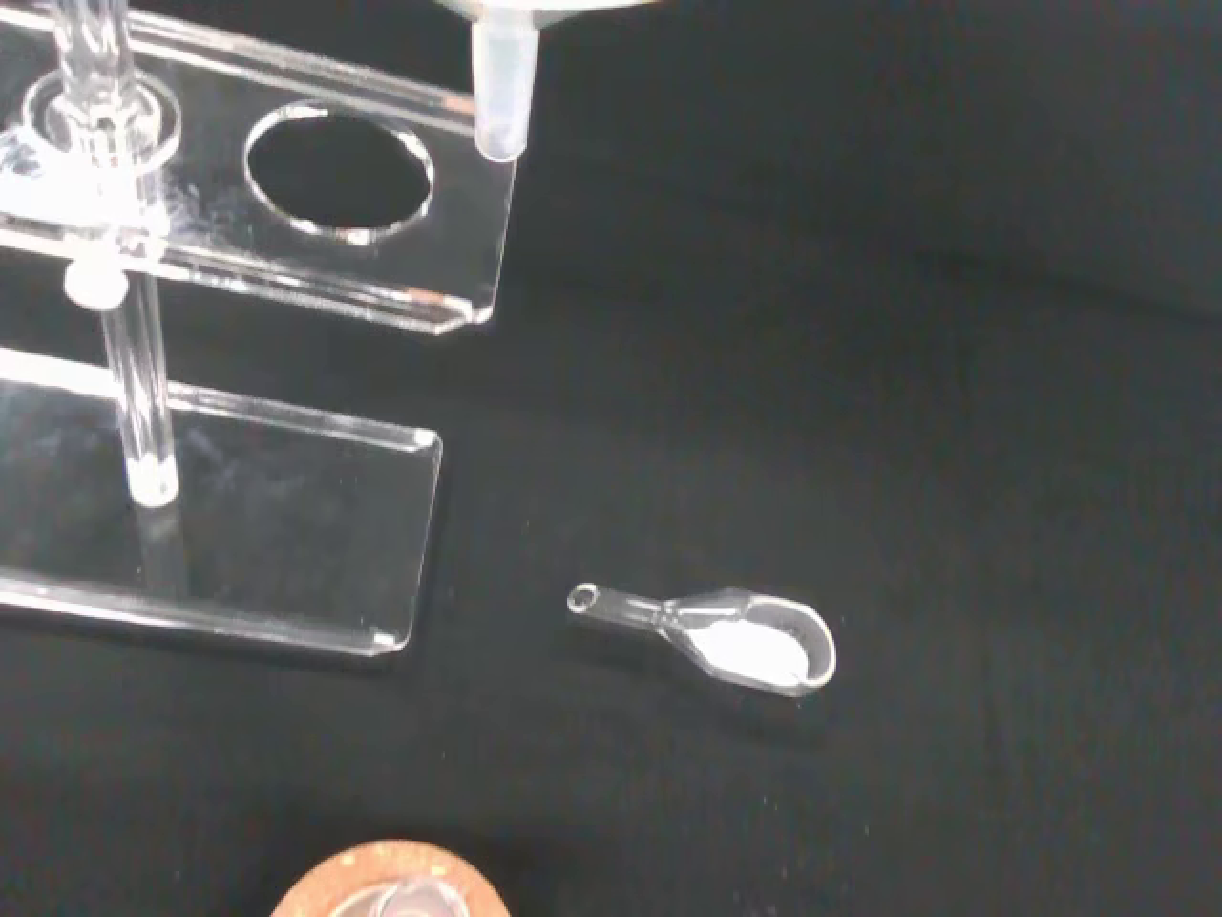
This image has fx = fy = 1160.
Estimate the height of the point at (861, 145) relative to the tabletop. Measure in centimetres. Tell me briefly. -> Its height is 1.8 centimetres.
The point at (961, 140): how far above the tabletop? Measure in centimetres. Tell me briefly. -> Its height is 3.3 centimetres.
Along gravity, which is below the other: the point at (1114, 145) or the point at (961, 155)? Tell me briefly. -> It's the point at (961, 155).
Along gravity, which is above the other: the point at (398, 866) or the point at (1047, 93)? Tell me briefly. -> It's the point at (1047, 93).
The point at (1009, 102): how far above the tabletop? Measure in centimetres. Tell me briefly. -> It's 5.6 centimetres up.
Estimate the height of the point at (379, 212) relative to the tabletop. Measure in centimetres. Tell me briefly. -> Its height is 0.0 centimetres.
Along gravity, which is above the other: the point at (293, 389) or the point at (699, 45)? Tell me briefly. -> It's the point at (699, 45).
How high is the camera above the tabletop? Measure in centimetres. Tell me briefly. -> The camera is at 40.3 centimetres.
